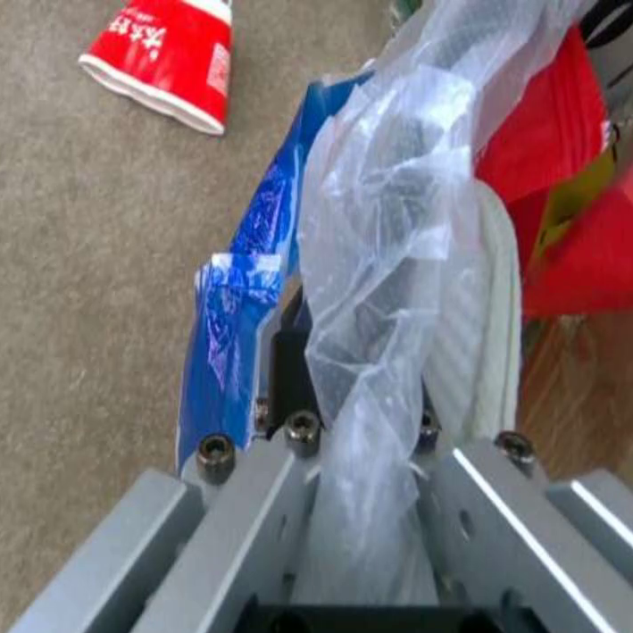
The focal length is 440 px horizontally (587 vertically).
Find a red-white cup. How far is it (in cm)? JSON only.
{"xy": [168, 54], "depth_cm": 44.9}
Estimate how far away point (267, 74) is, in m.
0.513
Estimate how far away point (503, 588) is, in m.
0.074
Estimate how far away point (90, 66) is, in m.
0.454
